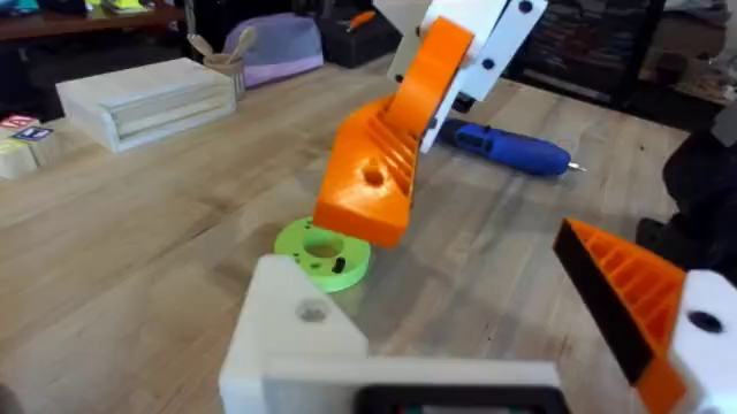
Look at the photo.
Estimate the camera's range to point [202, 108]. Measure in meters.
0.589 m
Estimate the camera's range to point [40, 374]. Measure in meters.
0.282 m
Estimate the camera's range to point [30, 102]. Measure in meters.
1.309 m
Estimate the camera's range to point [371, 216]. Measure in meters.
0.176 m
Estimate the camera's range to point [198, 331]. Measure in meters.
0.322 m
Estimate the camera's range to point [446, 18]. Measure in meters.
0.199 m
